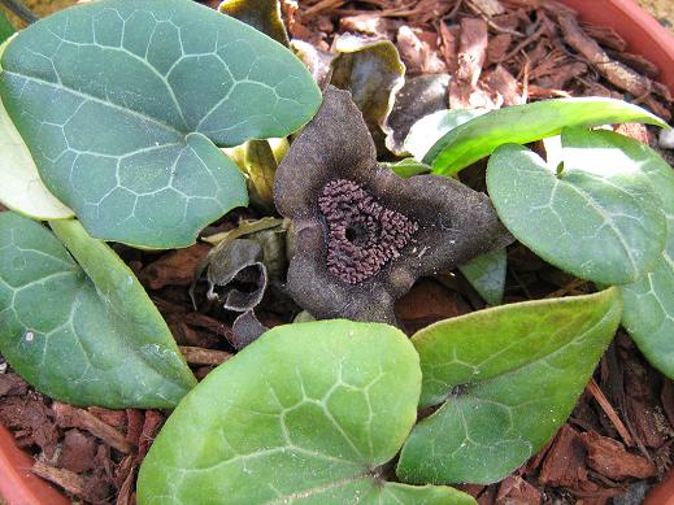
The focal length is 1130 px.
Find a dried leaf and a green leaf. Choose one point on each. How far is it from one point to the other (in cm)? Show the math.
Dried leaf: pixel (414, 107), depth ≈ 29.2 cm
Green leaf: pixel (296, 422), depth ≈ 22.7 cm
Gap across the image ≈ 7.7 cm
Depth gap = 29.2 − 22.7 = 6.5 cm
Total distance = √(gap across the image² + depth gap²) = √(7.7² + 6.5²) = 10.1 cm
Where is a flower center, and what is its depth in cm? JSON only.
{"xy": [360, 231], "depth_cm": 25.8}
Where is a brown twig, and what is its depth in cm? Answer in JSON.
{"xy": [609, 412], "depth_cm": 26.7}
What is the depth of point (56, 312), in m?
0.250
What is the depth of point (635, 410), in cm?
26.9
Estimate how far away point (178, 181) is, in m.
0.239
